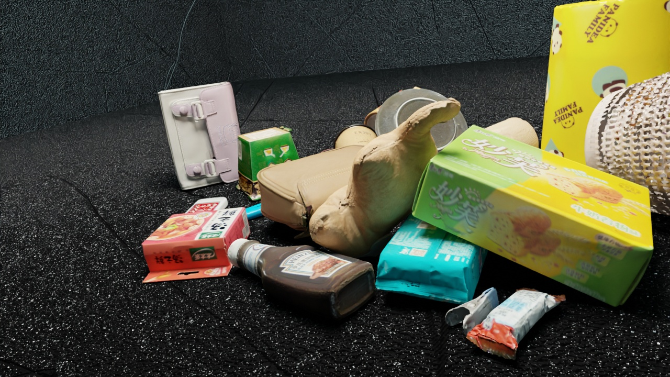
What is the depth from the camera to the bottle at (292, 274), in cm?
53.6
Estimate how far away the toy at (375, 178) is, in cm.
55.0
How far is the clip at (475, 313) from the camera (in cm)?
43.3
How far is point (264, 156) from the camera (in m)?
0.84
